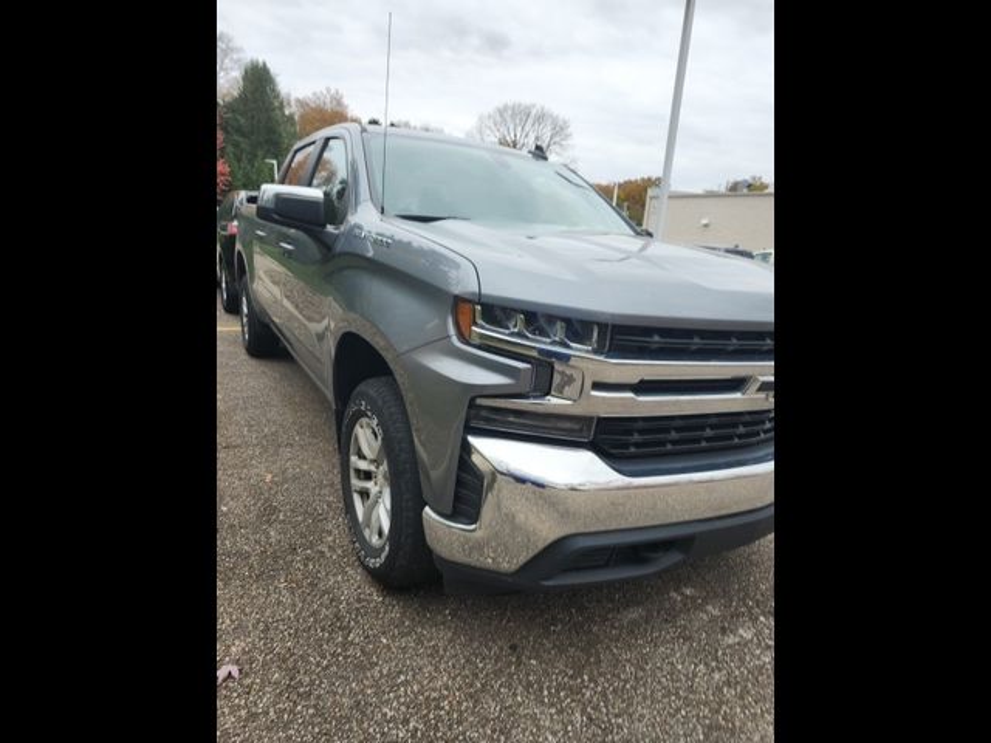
Question: So how far away from us is the lower bumper trim in this picture in meters? Just the number.
Answer: 2.28

Question: What's the distance to the black grille insert at (x=683, y=434) from the camera position in meters? Just the number.
Answer: 2.34

Question: Depth to the rear view mirror housing, please. I need it in meters. Just the number.
Answer: 3.09

Question: What's the extra depth of the point at (x=389, y=593) beyond the point at (x=539, y=316) in meters? Just the number.
Answer: 0.67

Question: how far away is the lower bumper trim at (x=613, y=553) from the point at (x=539, y=316)
I need it in meters. Just the number.
Answer: 0.83

Question: What's the depth of the truck hood in this frame in meters? Just the number.
Answer: 2.25

Question: What's the depth of the chrome front bumper in this frame in meters? Just the number.
Answer: 2.08

